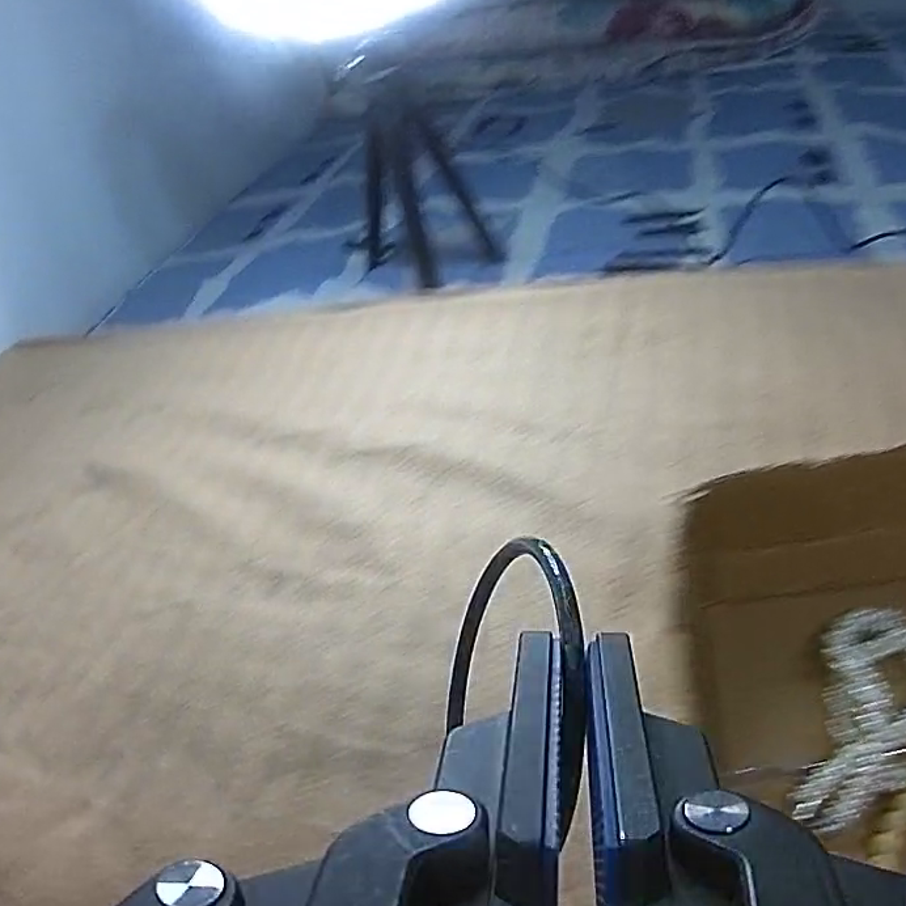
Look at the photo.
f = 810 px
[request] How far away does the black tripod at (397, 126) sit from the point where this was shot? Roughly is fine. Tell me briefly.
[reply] It's roughly 53 centimeters from the lens.
